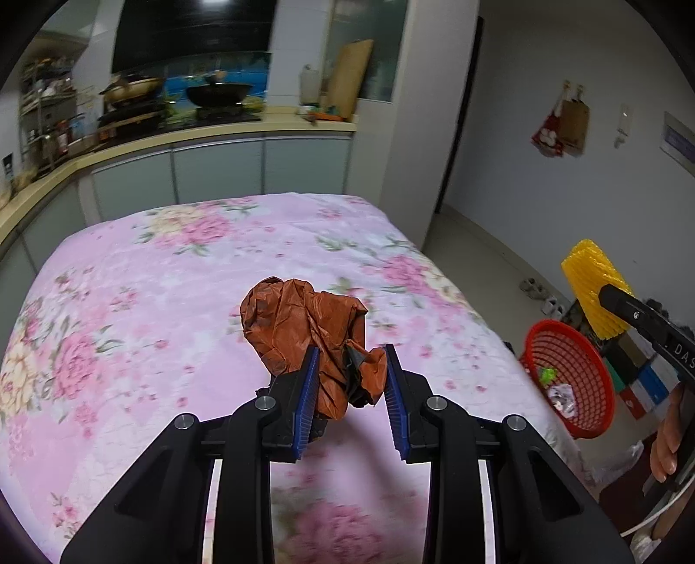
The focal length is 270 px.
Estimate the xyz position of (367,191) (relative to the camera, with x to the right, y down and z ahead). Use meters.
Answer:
(0.082, -0.398, 1.043)

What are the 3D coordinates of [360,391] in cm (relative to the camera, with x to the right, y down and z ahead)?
(0.6, 4.3, 10.5)

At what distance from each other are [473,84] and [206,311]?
253.4 centimetres

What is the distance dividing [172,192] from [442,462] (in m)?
1.120

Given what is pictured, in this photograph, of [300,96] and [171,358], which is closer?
[171,358]

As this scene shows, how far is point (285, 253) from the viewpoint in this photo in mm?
338

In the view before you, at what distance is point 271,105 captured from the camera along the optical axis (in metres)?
1.212

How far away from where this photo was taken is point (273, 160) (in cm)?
95.4

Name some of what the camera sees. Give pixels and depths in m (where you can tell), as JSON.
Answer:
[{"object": "floral tablecloth", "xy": [173, 303], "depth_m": 0.248}, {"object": "net", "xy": [593, 286]}, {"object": "crumpled brown paper bag", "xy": [303, 329], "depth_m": 0.113}]

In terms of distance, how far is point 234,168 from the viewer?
897 mm

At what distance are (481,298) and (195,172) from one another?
1592mm

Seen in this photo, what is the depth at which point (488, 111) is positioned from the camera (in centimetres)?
160.9

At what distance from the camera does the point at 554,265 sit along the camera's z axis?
1.540m

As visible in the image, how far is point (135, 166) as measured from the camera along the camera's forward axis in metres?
0.680

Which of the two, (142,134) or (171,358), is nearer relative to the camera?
(171,358)

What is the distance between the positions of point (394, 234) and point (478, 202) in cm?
204.8

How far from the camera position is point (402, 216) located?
1090mm

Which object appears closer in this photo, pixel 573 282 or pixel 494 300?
pixel 573 282
